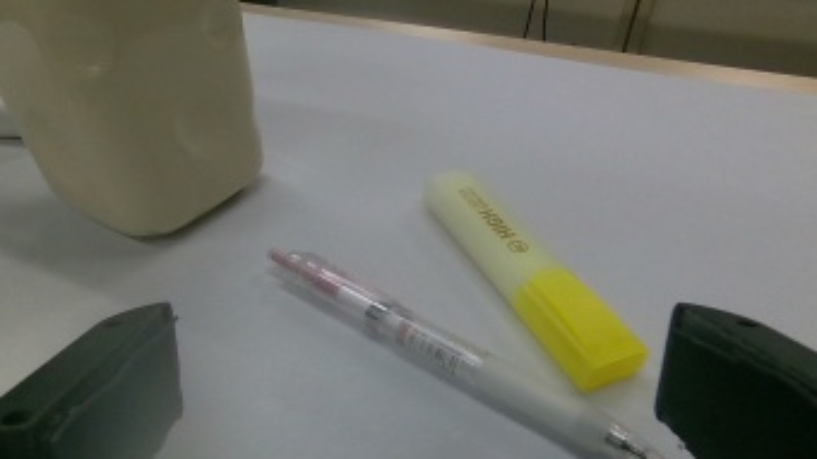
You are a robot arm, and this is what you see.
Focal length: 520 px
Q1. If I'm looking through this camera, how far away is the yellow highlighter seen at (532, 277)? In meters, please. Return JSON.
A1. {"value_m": 0.179}

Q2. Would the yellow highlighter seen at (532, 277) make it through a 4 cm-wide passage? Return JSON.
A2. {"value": true}

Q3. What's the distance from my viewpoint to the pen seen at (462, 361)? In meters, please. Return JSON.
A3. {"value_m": 0.161}

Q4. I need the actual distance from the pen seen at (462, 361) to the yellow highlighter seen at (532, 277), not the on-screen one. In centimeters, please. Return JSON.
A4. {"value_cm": 4.2}

